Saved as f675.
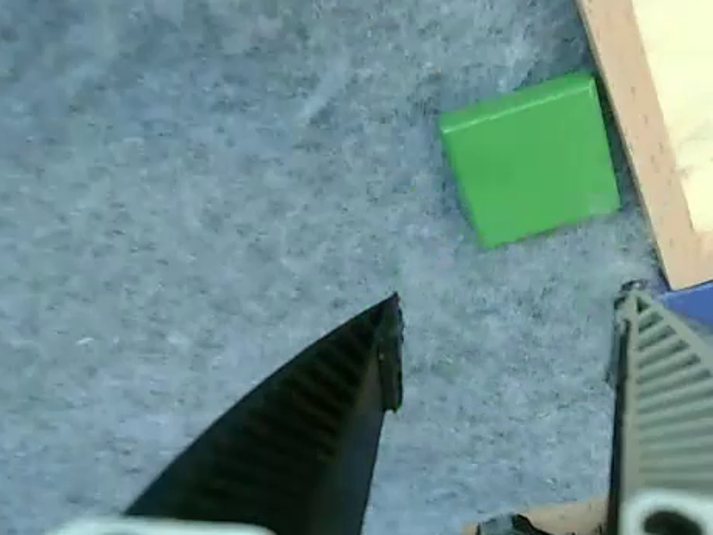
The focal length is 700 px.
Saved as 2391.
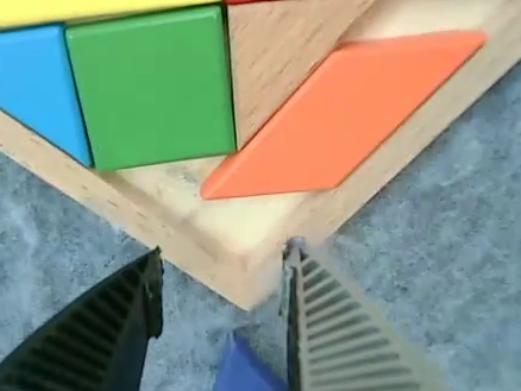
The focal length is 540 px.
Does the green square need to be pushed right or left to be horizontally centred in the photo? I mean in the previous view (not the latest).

Left.

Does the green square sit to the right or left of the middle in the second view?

Left.

